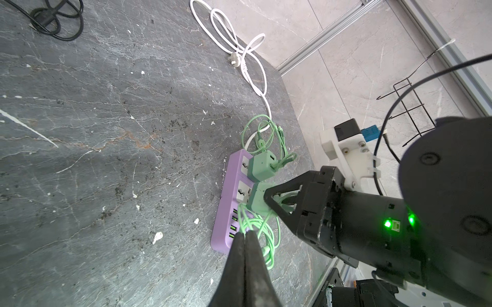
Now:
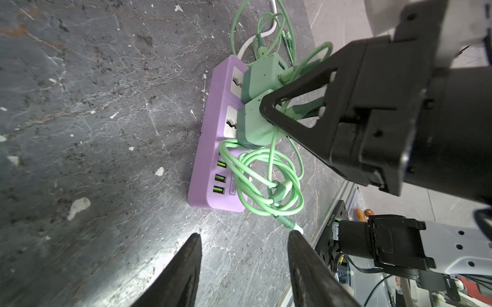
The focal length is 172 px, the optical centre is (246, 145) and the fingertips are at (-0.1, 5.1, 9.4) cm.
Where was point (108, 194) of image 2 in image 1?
[171, 232]
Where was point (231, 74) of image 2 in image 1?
[241, 161]
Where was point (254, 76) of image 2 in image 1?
[255, 162]
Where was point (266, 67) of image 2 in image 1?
[263, 158]
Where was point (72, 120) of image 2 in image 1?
[161, 188]
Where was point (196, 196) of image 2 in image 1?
[217, 240]
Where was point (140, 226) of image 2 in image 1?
[183, 255]
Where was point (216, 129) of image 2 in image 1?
[231, 195]
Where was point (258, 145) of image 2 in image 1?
[257, 213]
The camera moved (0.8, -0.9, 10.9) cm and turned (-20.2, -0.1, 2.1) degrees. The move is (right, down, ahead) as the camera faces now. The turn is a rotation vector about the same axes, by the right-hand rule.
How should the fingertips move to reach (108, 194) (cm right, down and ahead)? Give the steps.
Match in image 1: (171, 232)
Lens distortion: small
Corrected for the turn = (171, 232) rotated by (20.2, 0.1, -2.1) degrees = (181, 167)
Shift in x = 181 - 108 = 73 px
Pixels from centre = 181 - 246 = -65 px
Depth = (focal length * move right - pixels from centre * move ahead) / shift = (172 * 0.8 - (-65) * 10.9) / 73 = (137.6 - (-708.5)) / 73 = 846.1 / 73 = 11.6 cm
Right of the camera ~ -9.3 cm
Down from the camera ~ 3.1 cm
Offset = (right, down, depth) - fingertips = (-9.3, 3.1, 11.6) - (-0.1, 5.1, 9.4) = (-9.2, -2.0, 2.2) cm
Would the fingertips close on that exact spot? no
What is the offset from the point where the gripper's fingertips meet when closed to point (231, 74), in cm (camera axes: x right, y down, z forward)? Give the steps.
Match in image 1: (241, 161)
Lens distortion: small, but non-square pixels can throw off triangulation
Depth ~ 18.9 cm
Right of the camera ~ -1.6 cm
Down from the camera ~ -7.3 cm
Offset = (right, down, depth) - fingertips = (-1.6, -7.3, 18.9) - (-0.1, 5.1, 9.4) = (-1.5, -12.4, 9.5) cm
Would the fingertips close on that exact spot? no
